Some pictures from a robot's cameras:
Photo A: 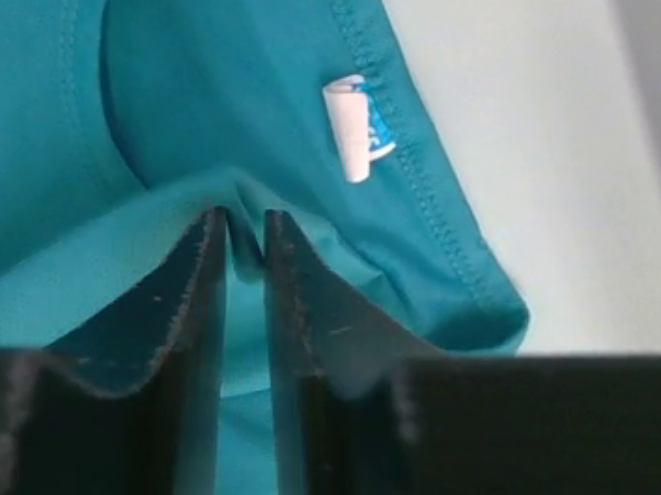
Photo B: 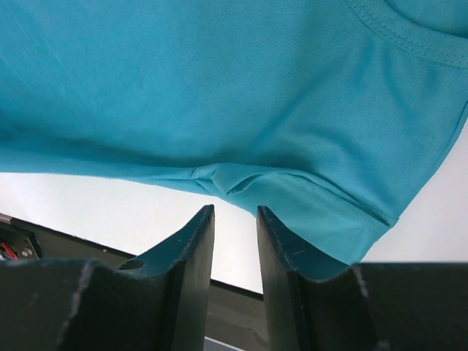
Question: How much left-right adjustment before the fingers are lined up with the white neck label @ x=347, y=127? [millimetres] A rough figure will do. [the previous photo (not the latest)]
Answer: 29 to the right

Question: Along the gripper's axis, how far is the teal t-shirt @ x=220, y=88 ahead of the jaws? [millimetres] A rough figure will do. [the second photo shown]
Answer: 109

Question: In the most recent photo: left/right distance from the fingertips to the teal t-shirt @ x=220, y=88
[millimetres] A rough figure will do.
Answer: 12 to the left

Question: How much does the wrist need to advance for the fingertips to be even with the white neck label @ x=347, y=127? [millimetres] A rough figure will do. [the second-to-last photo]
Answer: 51

